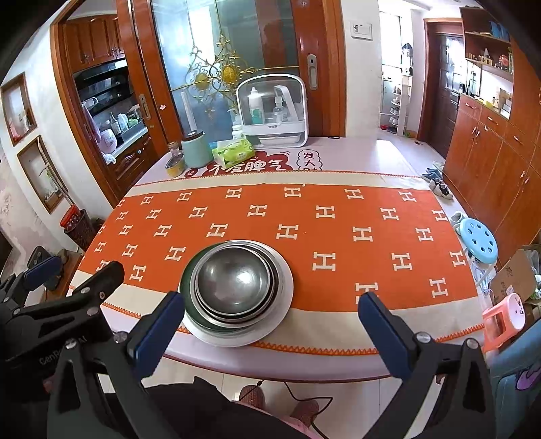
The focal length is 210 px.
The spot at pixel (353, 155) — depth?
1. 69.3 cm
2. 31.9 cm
1
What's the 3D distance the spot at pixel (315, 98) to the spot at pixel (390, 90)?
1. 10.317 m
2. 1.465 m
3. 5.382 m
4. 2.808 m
4
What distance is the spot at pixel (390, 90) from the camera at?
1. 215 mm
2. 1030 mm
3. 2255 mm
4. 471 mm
3
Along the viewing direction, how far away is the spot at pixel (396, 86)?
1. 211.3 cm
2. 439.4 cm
1
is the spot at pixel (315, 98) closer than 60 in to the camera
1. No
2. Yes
2
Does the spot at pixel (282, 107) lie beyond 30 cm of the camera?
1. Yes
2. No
1
